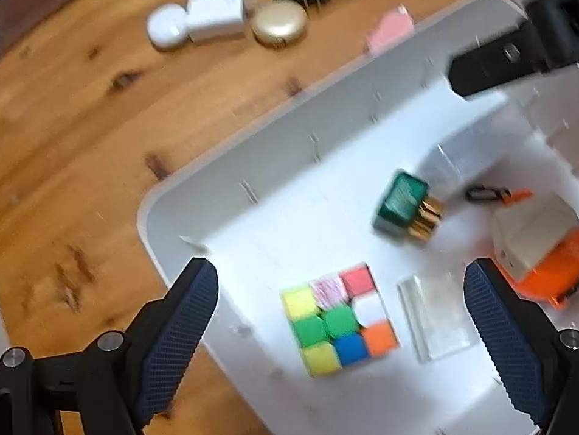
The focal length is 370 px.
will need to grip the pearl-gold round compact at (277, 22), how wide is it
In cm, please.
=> Maybe 5.3 centimeters.
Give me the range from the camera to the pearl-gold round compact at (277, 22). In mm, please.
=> 330 millimeters.
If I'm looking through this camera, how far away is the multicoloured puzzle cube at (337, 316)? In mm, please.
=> The depth is 198 millimeters.
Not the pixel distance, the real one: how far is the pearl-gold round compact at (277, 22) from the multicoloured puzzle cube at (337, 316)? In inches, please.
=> Looks like 10.3 inches.
